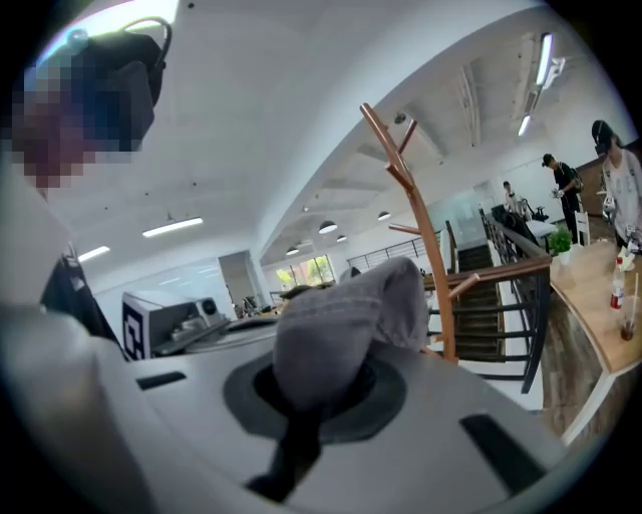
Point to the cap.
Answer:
(345, 322)

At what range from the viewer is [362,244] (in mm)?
7870

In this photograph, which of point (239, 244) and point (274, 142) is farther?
point (239, 244)

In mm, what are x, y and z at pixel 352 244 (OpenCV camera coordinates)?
(1721, -671, 8190)

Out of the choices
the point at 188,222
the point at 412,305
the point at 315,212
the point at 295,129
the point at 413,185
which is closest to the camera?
the point at 412,305

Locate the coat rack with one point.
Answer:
[425, 225]

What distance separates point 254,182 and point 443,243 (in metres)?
5.434

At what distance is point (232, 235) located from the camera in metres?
3.789

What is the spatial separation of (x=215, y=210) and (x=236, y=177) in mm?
1286

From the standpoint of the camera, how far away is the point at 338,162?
1296 millimetres

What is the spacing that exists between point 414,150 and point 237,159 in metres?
4.551

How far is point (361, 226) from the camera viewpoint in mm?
7197

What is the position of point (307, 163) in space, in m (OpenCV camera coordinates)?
(-0.146, -0.993, 1.456)

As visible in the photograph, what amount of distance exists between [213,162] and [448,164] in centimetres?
673.6

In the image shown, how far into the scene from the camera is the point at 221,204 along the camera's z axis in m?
3.525

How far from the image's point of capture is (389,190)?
5.564 meters

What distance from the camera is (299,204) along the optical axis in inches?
77.90

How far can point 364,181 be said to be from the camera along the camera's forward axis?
15.331 ft

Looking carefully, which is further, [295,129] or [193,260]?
[193,260]
